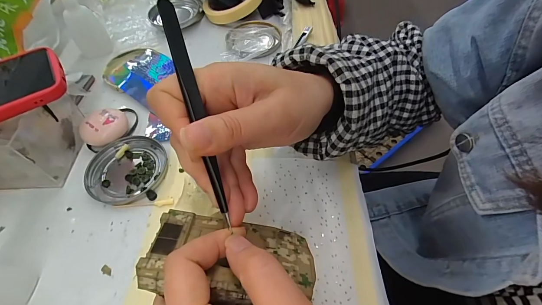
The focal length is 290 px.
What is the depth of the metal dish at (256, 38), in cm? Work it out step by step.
Endpoints: (225, 39), (281, 39)
True span ~ 8.1 cm
Span in pixels = 281 - 225 = 56 px
Depth = focal length * true span / span in pixels = 290 * 8.1 / 56 = 41.9 cm
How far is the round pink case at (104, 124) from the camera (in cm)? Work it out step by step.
Endpoints: (79, 126), (129, 126)
True span ~ 5.6 cm
Span in pixels = 129 - 79 = 50 px
Depth = focal length * true span / span in pixels = 290 * 5.6 / 50 = 32.5 cm
